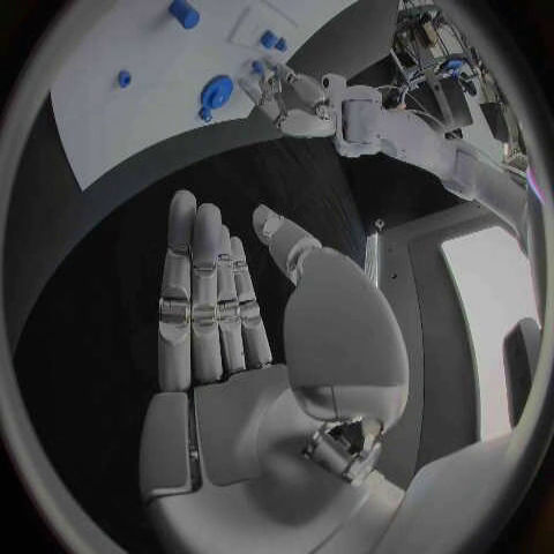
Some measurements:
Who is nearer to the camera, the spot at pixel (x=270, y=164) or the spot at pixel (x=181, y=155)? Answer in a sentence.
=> Weighing the spot at pixel (x=270, y=164) against the spot at pixel (x=181, y=155) for camera distance, the nearer is the spot at pixel (x=181, y=155).
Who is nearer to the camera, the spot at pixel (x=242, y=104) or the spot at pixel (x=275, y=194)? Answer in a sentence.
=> Weighing the spot at pixel (x=242, y=104) against the spot at pixel (x=275, y=194) for camera distance, the nearer is the spot at pixel (x=242, y=104).
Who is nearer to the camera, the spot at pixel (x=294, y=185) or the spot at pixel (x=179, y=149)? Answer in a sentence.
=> Weighing the spot at pixel (x=294, y=185) against the spot at pixel (x=179, y=149) for camera distance, the nearer is the spot at pixel (x=179, y=149).
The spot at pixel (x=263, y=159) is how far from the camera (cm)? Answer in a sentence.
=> The camera sees the spot at pixel (x=263, y=159) at a depth of 107.6 cm.
